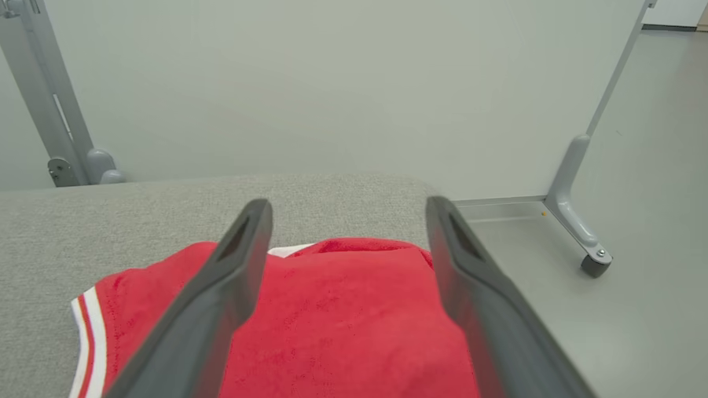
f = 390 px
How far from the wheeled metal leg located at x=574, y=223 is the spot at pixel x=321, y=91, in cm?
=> about 67.0 cm
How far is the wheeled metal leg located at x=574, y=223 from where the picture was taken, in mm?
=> about 910 mm
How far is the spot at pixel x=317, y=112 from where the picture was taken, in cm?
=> about 64.4 cm
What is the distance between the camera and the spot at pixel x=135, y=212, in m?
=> about 0.337 m
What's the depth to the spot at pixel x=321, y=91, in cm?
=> about 62.3 cm
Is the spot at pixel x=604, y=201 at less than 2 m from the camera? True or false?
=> true
